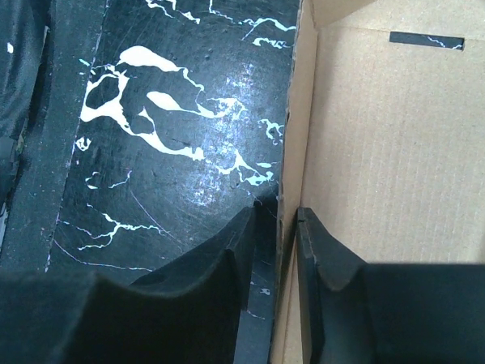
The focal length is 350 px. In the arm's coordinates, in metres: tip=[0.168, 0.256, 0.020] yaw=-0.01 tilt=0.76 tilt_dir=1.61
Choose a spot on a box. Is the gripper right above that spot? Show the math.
Box: pixel (459, 149)
Going straight down, the gripper lands at: (274, 211)
Error right in the image ≈ 0.077 m
Error up in the image ≈ 0.028 m
Image right, in the arm's axes = (cos(yaw), sin(yaw)) = (cos(-0.01), sin(-0.01)) = (1.000, -0.010)
Image up, in the arm's axes = (-sin(yaw), cos(yaw)) = (0.010, 1.000)
Move = error right * image right + error up * image up = 0.077 * (1.000, -0.010) + 0.028 * (0.010, 1.000) = (0.077, 0.027) m
Target = tip + move = (0.168, 0.256) + (0.077, 0.027) = (0.245, 0.283) m
Length of the move = sqrt(0.077^2 + 0.027^2) = 0.082 m
Lined up (within 0.02 m)? 0.082 >= 0.02, so no
